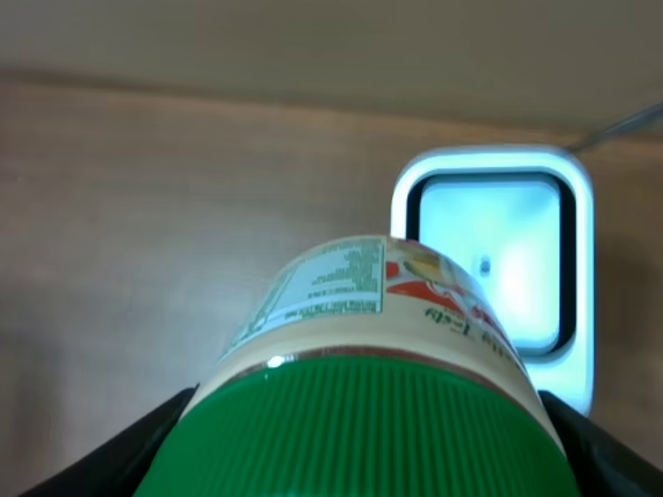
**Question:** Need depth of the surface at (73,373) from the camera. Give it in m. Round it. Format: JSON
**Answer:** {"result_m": 0.33}

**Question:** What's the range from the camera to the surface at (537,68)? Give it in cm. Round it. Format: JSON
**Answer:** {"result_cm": 25}

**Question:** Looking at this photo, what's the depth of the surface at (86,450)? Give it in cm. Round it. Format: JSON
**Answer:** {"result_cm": 30}

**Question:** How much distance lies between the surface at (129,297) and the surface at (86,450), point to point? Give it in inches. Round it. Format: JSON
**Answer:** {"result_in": 4}

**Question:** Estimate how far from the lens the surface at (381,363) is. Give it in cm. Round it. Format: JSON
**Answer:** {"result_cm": 6}

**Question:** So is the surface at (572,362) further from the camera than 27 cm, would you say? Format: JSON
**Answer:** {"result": false}

